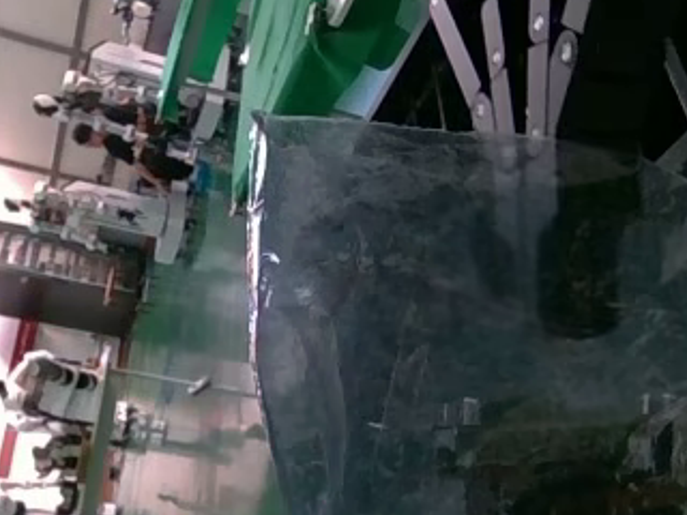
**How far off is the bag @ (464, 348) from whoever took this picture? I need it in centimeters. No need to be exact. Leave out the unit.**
19

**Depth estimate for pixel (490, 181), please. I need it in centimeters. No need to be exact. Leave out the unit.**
21

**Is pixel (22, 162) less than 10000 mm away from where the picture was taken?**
Yes

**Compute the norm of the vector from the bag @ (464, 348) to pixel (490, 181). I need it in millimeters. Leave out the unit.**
47

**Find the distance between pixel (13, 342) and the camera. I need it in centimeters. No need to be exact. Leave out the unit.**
844

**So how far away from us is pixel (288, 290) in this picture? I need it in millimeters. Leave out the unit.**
189

